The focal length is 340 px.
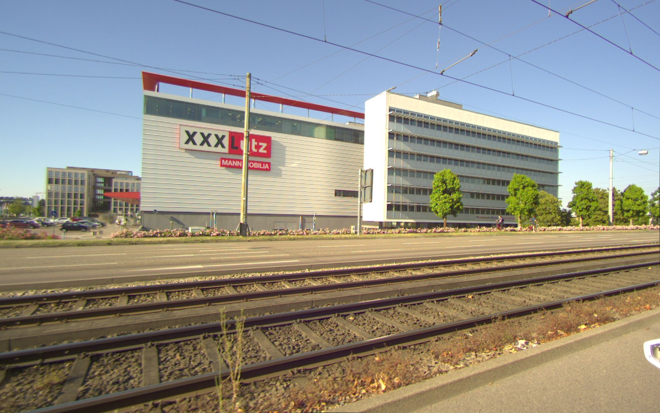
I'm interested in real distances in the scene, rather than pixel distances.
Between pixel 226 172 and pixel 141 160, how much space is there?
15195 mm

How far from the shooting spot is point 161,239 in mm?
20698

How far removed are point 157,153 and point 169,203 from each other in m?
9.24

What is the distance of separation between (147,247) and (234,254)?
5648 millimetres

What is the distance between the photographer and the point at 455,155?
246 feet

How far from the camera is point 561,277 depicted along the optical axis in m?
8.79

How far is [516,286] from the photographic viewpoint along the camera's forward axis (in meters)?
7.64

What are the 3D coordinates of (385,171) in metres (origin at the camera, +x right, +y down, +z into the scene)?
(10.45, -7.05, 66.85)

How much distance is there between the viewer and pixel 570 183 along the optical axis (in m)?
49.3

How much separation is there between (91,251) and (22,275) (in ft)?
18.5

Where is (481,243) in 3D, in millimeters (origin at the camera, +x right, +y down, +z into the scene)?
(8163, 1801, 18580)

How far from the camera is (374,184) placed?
226ft

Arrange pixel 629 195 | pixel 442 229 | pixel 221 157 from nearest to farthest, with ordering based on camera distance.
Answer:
1. pixel 442 229
2. pixel 629 195
3. pixel 221 157

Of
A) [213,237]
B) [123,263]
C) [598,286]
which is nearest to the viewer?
[598,286]

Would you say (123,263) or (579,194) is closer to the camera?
(123,263)

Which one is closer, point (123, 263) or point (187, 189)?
point (123, 263)

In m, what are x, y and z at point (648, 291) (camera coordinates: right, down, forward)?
(6.00, 1.50, 6.42)

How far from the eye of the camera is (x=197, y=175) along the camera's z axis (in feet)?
218

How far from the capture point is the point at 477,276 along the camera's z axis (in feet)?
26.8

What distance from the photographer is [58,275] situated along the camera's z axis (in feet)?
26.6

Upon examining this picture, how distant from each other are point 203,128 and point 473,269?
66.1 meters

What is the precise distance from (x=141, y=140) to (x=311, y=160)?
112 ft

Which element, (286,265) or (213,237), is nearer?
(286,265)
